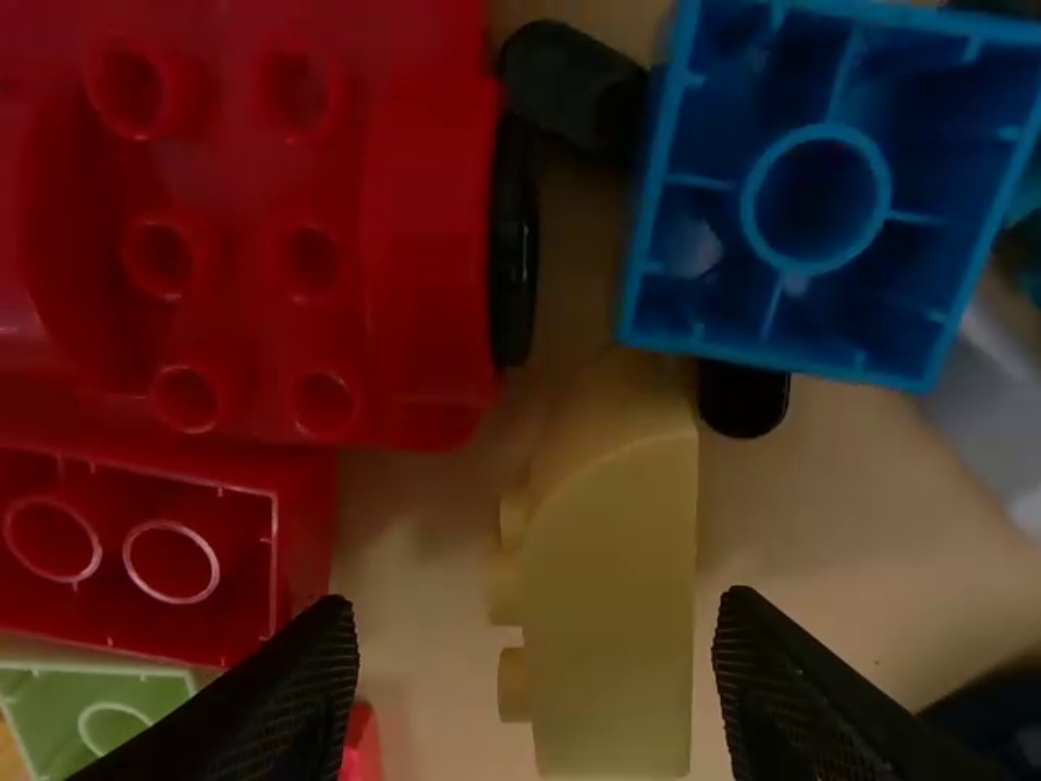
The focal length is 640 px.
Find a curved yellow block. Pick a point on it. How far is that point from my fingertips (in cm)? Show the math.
Where the fingertips would meet: at (537, 627), depth ≈ 9.5 cm
Curved yellow block: at (597, 532), depth ≈ 7.3 cm
Forward = object depth - fingertip depth = 7.3 - 9.5 = -2.2 cm
Right of the fingertips ≈ 0.7 cm
Down from the fingertips ≈ -1.9 cm
Total distance = √(forward² + right² + down²) = √((-2.2)² + 0.7² + (-1.9)²) = 3.0 cm
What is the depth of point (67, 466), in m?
0.08
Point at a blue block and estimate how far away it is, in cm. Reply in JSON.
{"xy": [836, 150], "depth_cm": 6.3}
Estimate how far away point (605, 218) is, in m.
0.09
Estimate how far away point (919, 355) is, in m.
0.07
